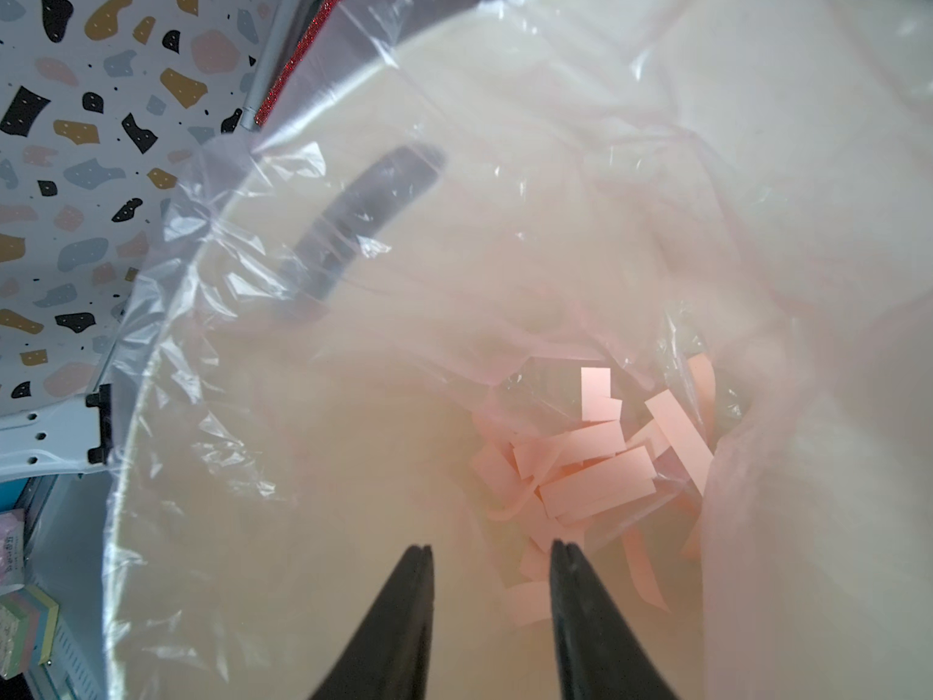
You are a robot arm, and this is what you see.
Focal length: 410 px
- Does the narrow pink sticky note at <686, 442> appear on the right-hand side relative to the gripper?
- Yes
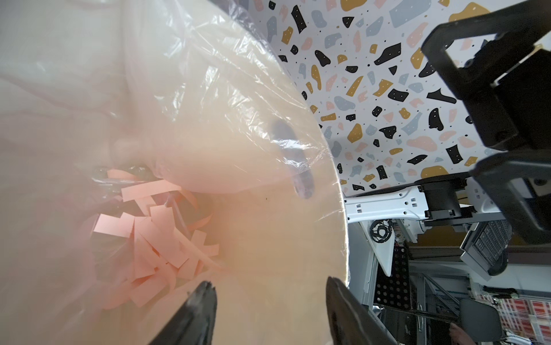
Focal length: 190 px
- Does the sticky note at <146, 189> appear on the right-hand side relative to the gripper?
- No
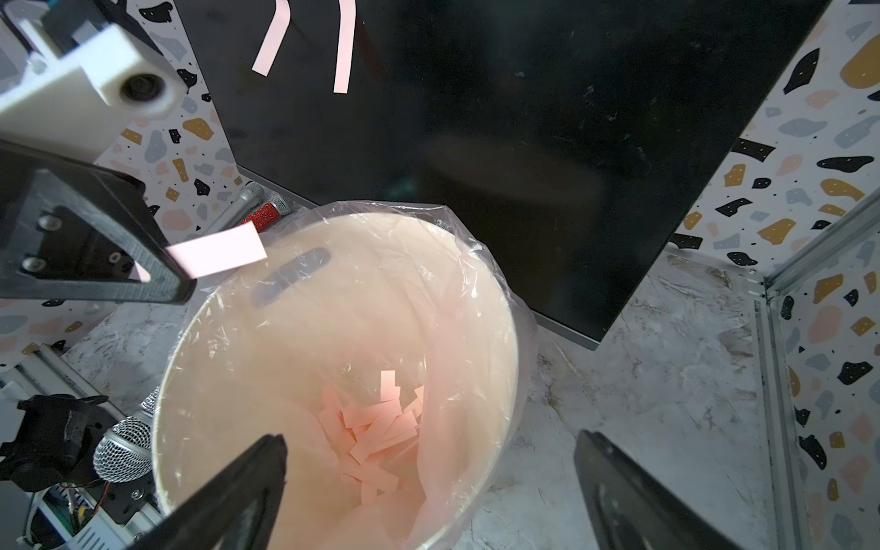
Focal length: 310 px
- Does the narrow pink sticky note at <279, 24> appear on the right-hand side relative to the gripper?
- No
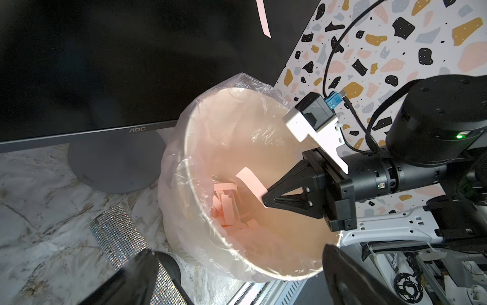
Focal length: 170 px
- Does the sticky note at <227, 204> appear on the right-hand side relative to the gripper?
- No
